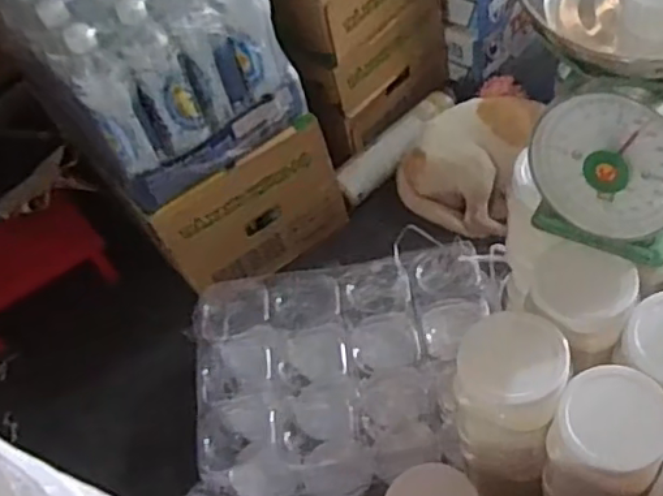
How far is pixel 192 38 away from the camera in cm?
97.6

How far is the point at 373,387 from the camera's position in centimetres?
100.6

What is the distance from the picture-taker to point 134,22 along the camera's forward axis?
0.946 m

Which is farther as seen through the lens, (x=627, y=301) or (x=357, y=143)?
(x=357, y=143)

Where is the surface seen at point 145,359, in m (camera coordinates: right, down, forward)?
(-0.292, 0.188, 1.244)

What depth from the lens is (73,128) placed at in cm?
122.6

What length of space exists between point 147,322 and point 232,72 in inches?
17.67

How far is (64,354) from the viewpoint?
122.4 cm

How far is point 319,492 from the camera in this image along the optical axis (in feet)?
3.127

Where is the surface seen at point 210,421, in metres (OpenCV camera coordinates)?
(-0.150, 0.223, 0.952)

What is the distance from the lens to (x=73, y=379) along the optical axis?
4.011 ft

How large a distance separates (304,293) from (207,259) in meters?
0.184

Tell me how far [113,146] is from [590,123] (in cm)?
60.6

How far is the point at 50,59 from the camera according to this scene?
982mm

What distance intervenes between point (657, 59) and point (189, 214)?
0.698 meters

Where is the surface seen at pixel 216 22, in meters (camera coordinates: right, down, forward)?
(-0.130, -0.268, 0.994)

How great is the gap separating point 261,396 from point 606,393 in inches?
20.70

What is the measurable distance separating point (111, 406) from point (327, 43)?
2.145ft

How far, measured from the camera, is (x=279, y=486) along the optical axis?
0.950 metres
